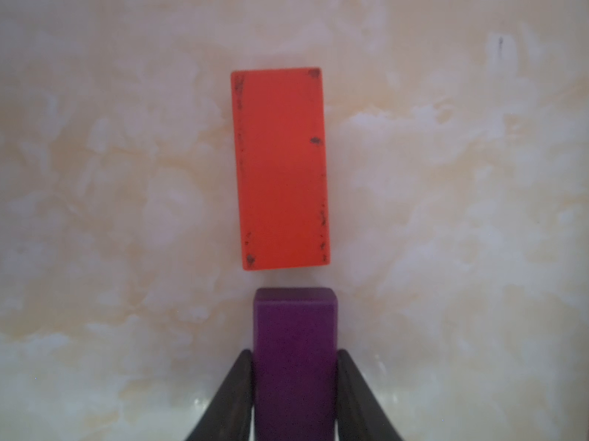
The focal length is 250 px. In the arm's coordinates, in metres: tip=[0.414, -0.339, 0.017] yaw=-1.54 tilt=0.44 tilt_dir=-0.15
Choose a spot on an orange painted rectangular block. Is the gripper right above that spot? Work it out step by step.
Orange painted rectangular block: at (278, 112)
Where the gripper would land: (294, 361)
Error right in the image ≈ -0.006 m
Error up in the image ≈ 0.084 m
Image right, in the arm's axes = (cos(yaw), sin(yaw)) = (cos(-1.54), sin(-1.54)) = (0.031, -1.000)
Image up, in the arm's axes = (-sin(yaw), cos(yaw)) = (1.000, 0.031)
Move = error right × image right + error up × image up = -0.006 × (0.031, -1.000) + 0.084 × (1.000, 0.031) = (0.084, 0.009) m
Goal = tip + move = (0.414, -0.339) + (0.084, 0.009) = (0.498, -0.330) m
Length of the move = √(0.084² + 0.009²) = 0.084 m
Lined up (within 0.02 m)? 0.084 ≥ 0.02, so no
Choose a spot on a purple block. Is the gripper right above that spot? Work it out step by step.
Purple block: at (293, 314)
Where the gripper would land: (294, 361)
Error right in the image ≈ -0.001 m
Error up in the image ≈ 0.022 m
Image right, in the arm's axes = (cos(yaw), sin(yaw)) = (cos(-1.54), sin(-1.54)) = (0.031, -1.000)
Image up, in the arm's axes = (-sin(yaw), cos(yaw)) = (1.000, 0.031)
Move = error right × image right + error up × image up = -0.001 × (0.031, -1.000) + 0.022 × (1.000, 0.031) = (0.022, 0.002) m
Goal = tip + move = (0.414, -0.339) + (0.022, 0.002) = (0.436, -0.337) m
Length of the move = √(0.022² + 0.002²) = 0.022 m
Lined up (within 0.02 m)? 0.022 ≥ 0.02, so no
